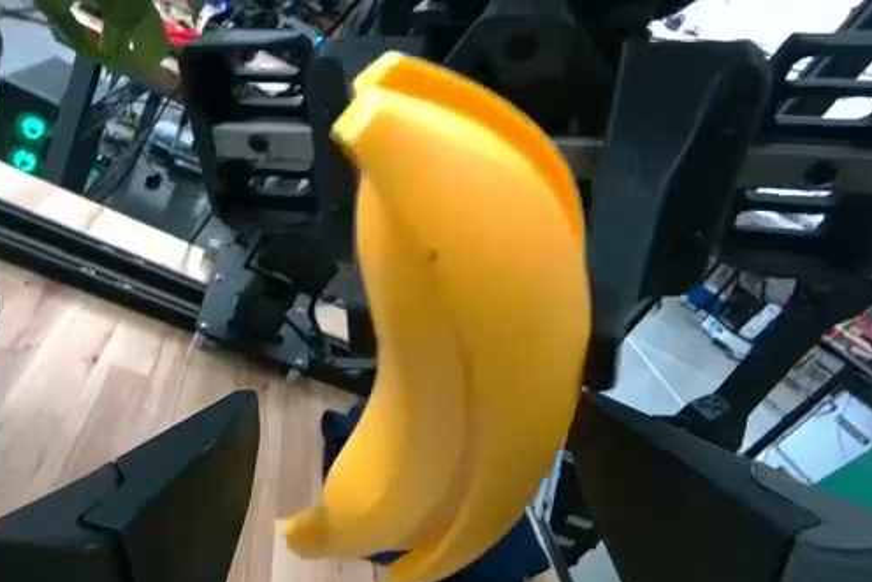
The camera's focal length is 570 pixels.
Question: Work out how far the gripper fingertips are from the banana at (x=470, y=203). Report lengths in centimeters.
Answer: 5.6 centimeters

